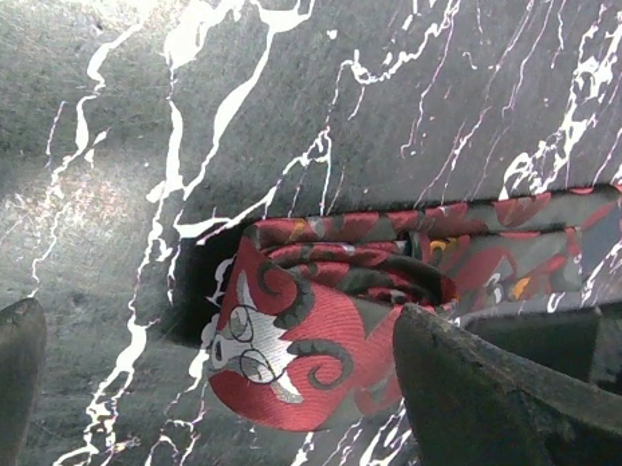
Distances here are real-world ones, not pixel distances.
The direct distance between the point at x=262, y=192 and the point at x=439, y=217 works out to 11 cm.
The distance between the lens and the point at x=262, y=192 is 21 cm.
Looking through the camera, the point at x=247, y=316 is about 19 cm away.
The estimated depth of the point at x=325, y=111 from the camera is 22 cm.
